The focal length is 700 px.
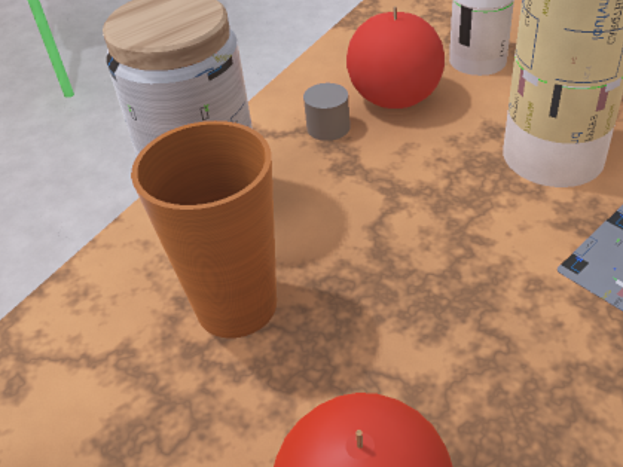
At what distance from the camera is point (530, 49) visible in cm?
43.8

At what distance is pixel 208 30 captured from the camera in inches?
15.54

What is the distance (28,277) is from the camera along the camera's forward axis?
1591 mm

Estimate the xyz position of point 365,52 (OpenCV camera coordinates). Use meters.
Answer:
(0.041, -0.139, 0.532)

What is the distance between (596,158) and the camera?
0.480 meters

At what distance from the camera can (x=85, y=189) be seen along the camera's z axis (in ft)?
5.861

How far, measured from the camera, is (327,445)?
29.1 centimetres

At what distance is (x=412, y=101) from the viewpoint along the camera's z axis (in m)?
0.550

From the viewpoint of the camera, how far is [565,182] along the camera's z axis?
489 millimetres

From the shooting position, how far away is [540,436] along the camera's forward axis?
0.362 metres
